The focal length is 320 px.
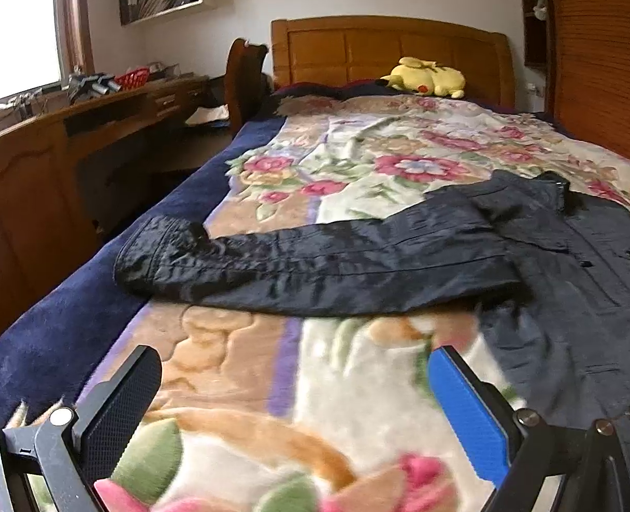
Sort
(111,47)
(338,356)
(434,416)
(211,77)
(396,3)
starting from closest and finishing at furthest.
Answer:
(434,416) < (338,356) < (111,47) < (396,3) < (211,77)

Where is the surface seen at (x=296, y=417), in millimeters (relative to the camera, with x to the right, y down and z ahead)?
(-10, 101, 183)

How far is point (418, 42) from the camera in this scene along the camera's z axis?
140.3 centimetres

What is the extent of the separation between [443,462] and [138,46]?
2211 mm

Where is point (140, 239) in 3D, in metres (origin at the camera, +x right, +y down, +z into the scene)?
(-0.177, -0.017, 0.291)

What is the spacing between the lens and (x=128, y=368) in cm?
8.3

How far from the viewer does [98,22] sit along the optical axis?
103.9cm

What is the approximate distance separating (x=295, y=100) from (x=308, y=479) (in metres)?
1.431

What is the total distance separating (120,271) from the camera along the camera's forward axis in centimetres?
27.0

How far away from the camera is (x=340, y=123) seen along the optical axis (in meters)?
0.989

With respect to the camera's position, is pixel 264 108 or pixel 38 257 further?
pixel 264 108

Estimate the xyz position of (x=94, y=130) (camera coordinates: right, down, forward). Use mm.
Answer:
(-709, -416, 798)

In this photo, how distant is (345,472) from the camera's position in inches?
5.81

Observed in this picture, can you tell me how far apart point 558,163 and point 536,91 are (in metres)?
1.366

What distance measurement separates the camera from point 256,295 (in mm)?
269

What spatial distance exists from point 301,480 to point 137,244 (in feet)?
0.853

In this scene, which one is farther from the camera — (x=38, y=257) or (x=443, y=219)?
(x=38, y=257)

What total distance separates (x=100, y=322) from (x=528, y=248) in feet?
1.446

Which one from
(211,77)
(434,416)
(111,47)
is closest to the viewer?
(434,416)

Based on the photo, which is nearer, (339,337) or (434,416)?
(434,416)

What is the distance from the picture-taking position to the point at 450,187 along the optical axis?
402mm

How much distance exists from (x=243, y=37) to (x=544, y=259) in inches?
73.96

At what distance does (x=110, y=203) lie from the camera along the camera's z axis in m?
0.992
